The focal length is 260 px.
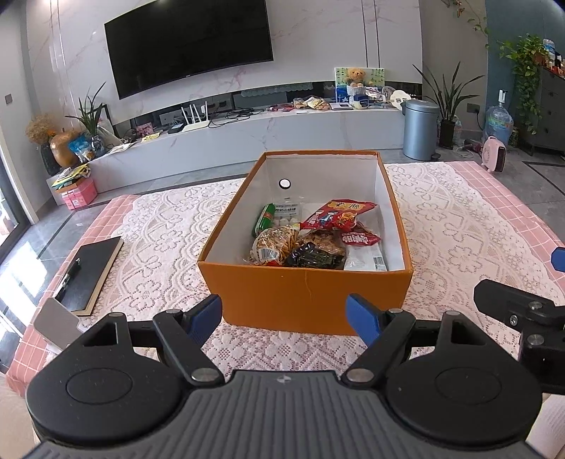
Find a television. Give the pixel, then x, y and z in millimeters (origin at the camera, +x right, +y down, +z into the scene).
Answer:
(189,44), at (-639, -1312, 1372)

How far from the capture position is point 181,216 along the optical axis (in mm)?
558

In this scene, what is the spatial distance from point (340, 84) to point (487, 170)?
124.3cm

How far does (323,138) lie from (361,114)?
32.1 centimetres

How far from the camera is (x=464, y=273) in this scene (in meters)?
0.338

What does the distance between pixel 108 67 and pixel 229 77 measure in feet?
3.341

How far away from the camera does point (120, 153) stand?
1658mm

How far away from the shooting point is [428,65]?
5.119ft

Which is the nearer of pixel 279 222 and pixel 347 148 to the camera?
pixel 279 222

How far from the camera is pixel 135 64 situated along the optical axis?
1.394 meters

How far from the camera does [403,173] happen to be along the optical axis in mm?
607

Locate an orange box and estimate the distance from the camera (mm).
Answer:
(303, 293), 258 mm

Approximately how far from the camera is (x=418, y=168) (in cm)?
62.4

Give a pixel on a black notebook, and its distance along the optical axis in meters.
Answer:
(90, 274), 0.424 meters

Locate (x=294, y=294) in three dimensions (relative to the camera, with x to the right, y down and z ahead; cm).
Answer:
(1.2, 5.8, 26.1)

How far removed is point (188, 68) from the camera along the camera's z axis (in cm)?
148.6

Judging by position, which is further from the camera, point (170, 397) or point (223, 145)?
point (223, 145)

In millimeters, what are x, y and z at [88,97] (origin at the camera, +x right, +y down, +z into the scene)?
(-1628, -1160, 1533)

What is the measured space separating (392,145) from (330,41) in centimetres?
89.7

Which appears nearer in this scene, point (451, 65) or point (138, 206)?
point (138, 206)
